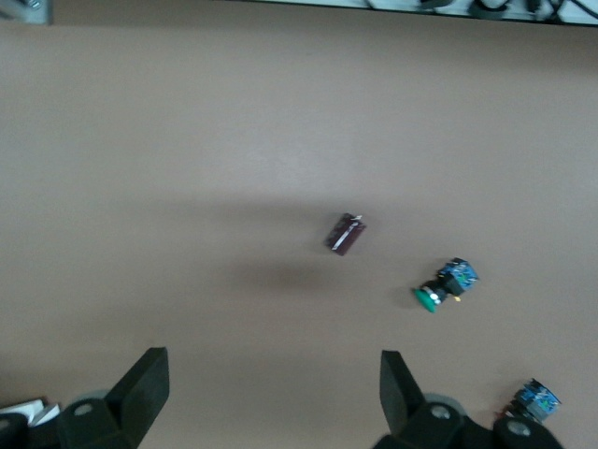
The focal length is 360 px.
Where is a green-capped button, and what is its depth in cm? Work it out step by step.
Position in the image: (444, 283)
Edges: (423, 305), (471, 267)
Apparent size = sqrt((471 - 423)**2 + (305 - 267)**2) = 61 px
Physical size ~ 8.1 cm
Distance = focal length * physical size / apparent size = 360 * 8.1 / 61 = 47.8 cm
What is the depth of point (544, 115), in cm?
47.3
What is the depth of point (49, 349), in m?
0.505
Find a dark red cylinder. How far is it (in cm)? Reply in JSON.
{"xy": [346, 233], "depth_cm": 46.5}
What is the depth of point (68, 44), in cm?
45.5
